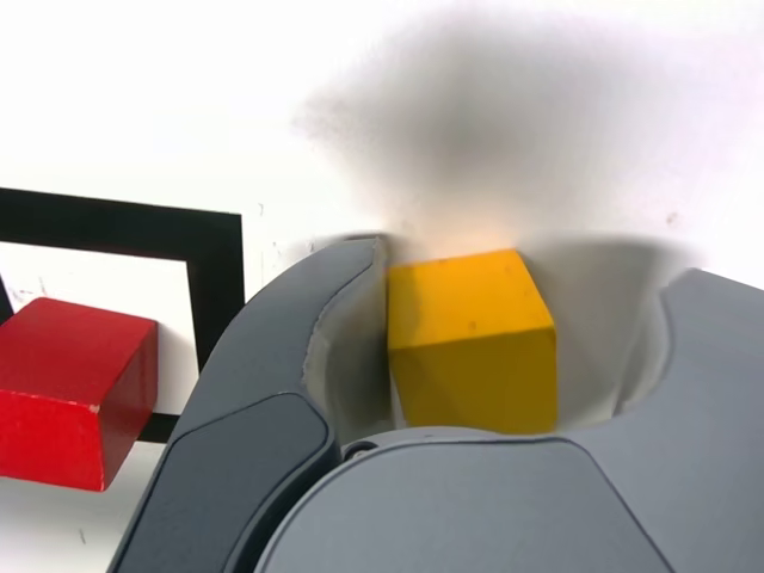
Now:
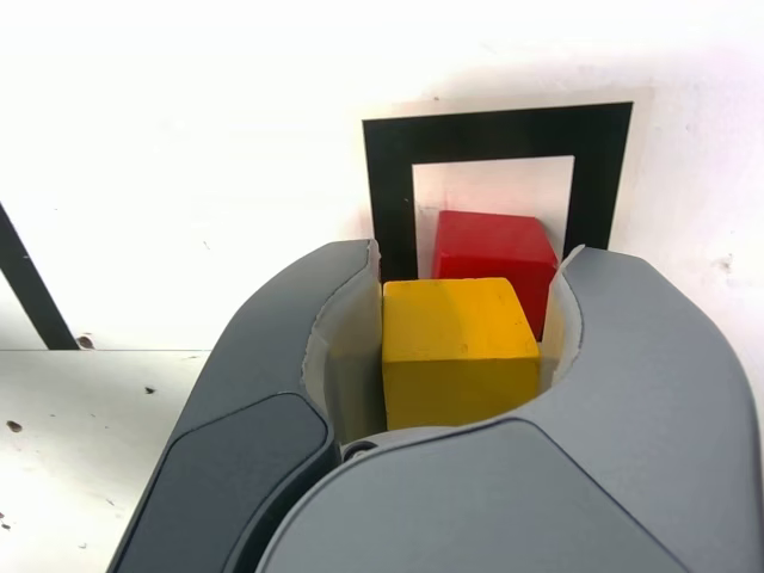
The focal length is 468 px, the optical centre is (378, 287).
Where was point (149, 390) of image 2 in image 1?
out of view
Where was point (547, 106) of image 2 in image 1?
[141, 202]
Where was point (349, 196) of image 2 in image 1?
out of view
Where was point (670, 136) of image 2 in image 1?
[291, 258]
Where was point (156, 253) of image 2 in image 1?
out of view
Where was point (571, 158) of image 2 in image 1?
[181, 263]
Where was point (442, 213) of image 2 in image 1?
[37, 301]
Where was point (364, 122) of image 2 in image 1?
out of view
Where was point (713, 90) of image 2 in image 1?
[328, 217]
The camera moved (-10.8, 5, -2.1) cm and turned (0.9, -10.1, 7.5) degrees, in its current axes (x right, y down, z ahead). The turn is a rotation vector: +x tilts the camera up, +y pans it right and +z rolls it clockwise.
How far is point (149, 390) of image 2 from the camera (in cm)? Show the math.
Match in image 1: out of view, so can't triangulate
Depth ≈ 26.5 cm
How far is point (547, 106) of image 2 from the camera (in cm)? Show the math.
Match in image 1: (141, 202)
Lens distortion: small
Corrected for the turn = (141, 202) rotated by (-0.9, 10.1, -7.5) degrees = (230, 239)
Shift in x = 230 − 547 = -317 px
Pixels from centre = 230 − 378 = -148 px
Depth = (focal length × move right − pixels from centre × move ahead) ÷ shift = (468 × (-10.8) − (-148) × (-2.1)) ÷ (-317) = (-5054.4 − 310.8) ÷ (-317) = -5365.2 ÷ (-317) = 16.9 cm
